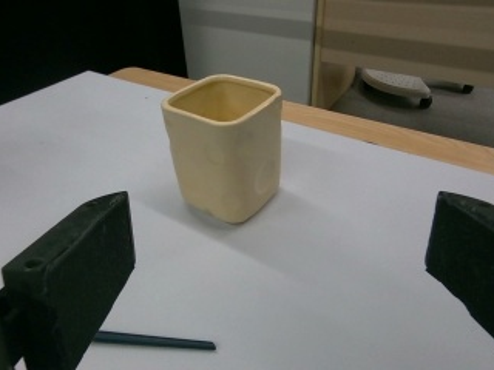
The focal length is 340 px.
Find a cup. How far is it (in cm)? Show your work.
Position in the image: (224, 111)
Edge pixels: (219, 217), (222, 74)
Size in pixels = √((222 - 219)² + (217 - 74)²) = 143 px
Physical size ≈ 13.2 cm
Depth = focal length × physical size / size in pixels = 340 × 13.2 / 143 = 31.4 cm
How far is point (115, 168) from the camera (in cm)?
39.0
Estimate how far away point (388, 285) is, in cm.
25.1
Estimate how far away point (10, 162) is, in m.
0.411
